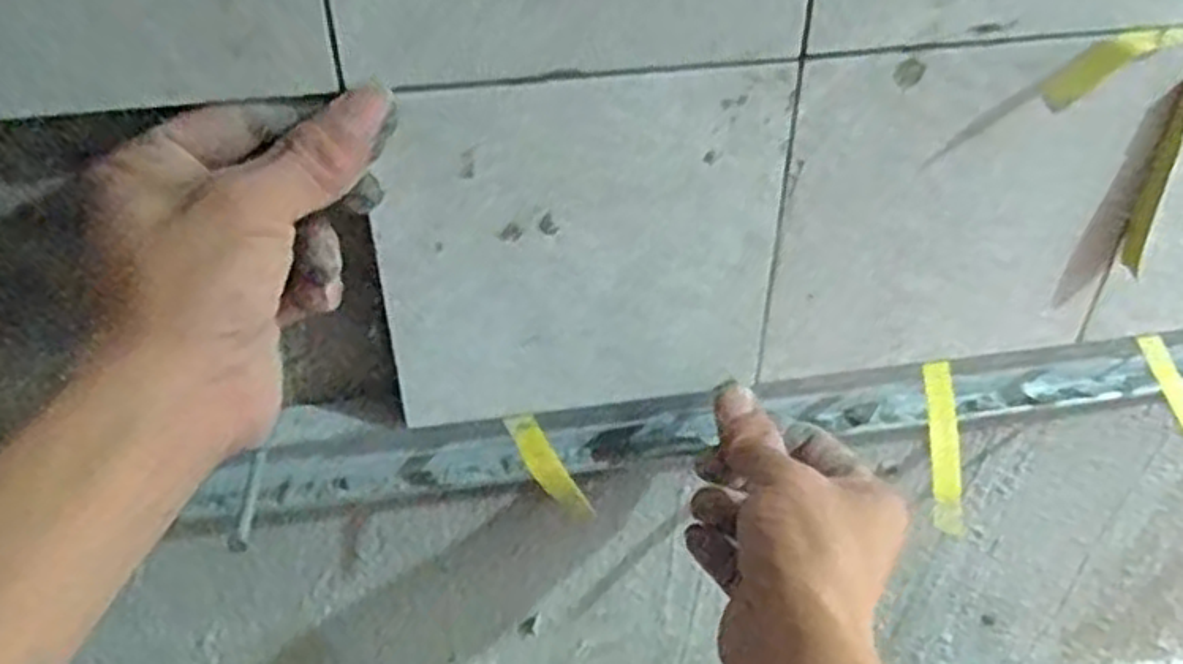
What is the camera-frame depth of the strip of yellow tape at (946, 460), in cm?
42.0
